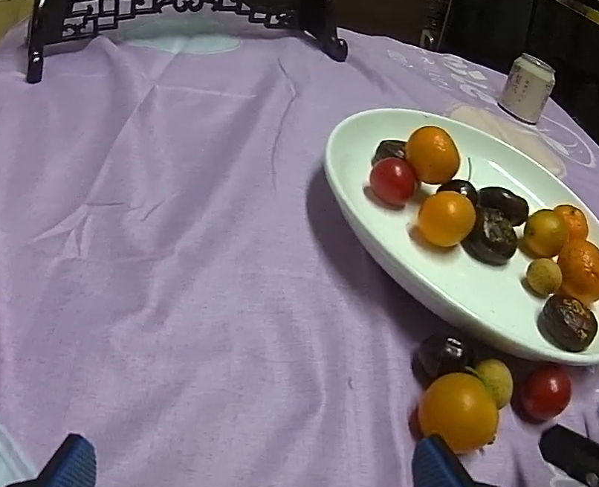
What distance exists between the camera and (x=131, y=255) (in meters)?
0.231

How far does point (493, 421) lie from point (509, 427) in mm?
44

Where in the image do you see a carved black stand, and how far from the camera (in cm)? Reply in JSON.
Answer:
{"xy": [177, 2], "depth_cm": 48.9}

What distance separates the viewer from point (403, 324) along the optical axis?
0.239 metres

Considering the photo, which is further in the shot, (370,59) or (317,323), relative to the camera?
(370,59)

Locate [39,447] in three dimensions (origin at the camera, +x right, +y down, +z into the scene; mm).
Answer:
(-101, 76, 143)

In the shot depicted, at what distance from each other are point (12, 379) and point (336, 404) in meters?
0.144

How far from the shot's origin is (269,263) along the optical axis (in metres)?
0.250

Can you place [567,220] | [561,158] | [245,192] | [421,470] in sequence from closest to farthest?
[421,470], [245,192], [567,220], [561,158]

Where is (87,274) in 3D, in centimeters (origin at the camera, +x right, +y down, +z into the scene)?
(-10.7, 1.4, 21.5)

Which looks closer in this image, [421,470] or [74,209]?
[421,470]

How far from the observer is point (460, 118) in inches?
19.80

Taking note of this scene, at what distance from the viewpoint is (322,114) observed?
40.9 centimetres

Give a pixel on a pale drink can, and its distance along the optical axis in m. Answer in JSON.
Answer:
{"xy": [528, 88], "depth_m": 0.553}

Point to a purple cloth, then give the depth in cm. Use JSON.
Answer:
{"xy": [119, 302], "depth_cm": 20.6}

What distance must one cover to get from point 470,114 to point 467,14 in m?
0.790

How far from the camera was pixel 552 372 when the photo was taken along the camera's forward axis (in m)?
0.208

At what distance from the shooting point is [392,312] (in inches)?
9.64

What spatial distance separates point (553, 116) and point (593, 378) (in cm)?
54.1

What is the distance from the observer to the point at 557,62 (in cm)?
115.4
